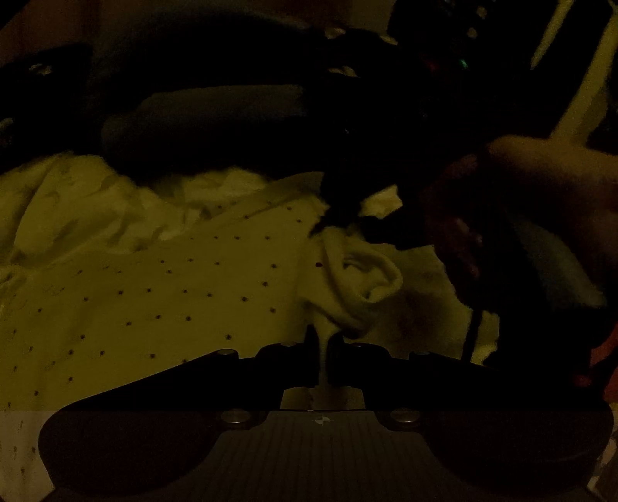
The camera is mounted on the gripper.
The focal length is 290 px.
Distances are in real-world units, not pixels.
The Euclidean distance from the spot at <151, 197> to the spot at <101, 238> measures 8.4 centimetres.
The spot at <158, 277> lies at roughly 25.4 centimetres from the camera.
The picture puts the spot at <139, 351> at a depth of 20.2 centimetres.
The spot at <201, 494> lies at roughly 3.4 centimetres from the camera.
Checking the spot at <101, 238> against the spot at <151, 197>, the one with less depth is the spot at <101, 238>.
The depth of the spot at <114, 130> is 27.9 centimetres.
